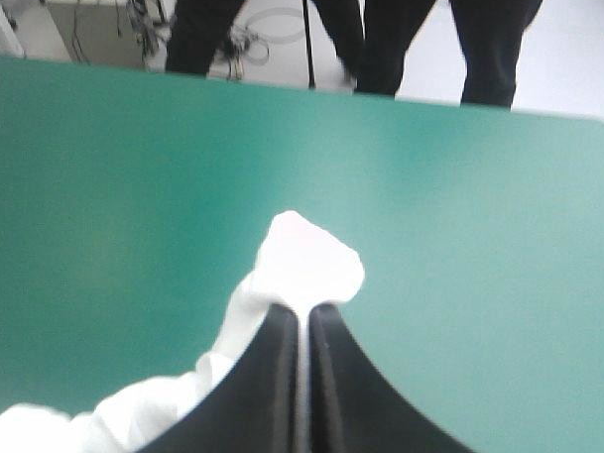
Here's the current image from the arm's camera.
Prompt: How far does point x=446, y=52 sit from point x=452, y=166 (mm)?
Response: Approx. 1691 millimetres

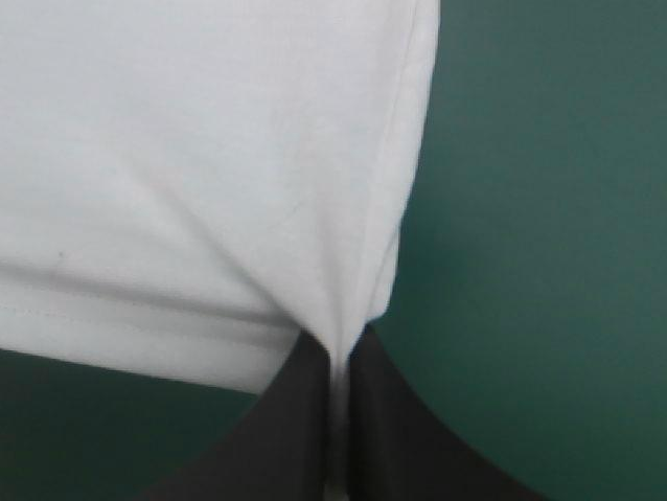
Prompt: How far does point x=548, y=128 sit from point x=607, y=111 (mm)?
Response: Approx. 26 millimetres

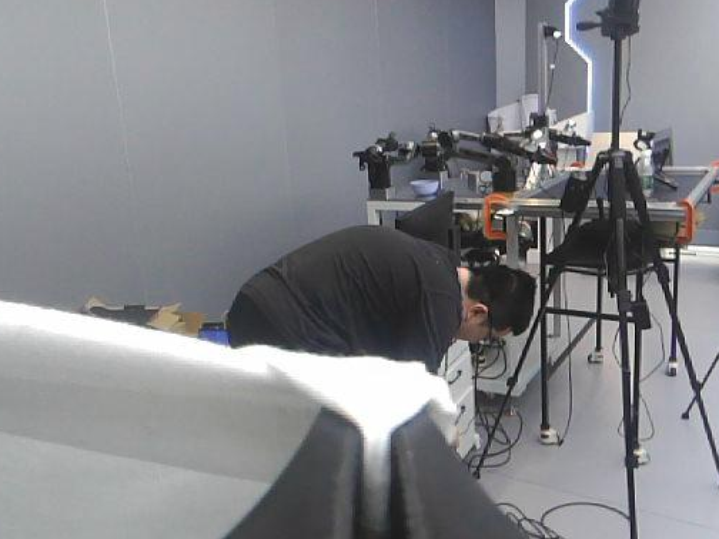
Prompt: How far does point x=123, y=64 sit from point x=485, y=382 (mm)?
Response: Approx. 1911 millimetres

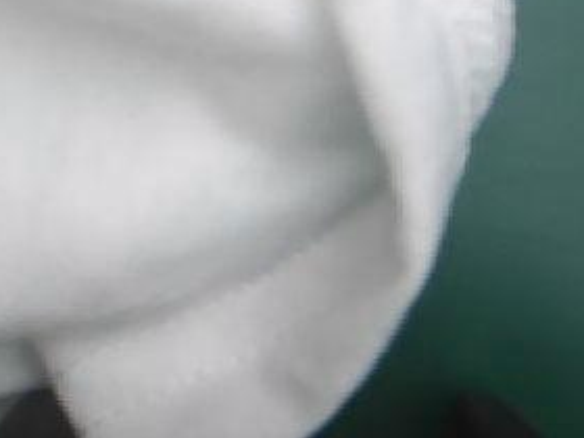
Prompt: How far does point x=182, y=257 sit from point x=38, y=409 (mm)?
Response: Approx. 24 millimetres

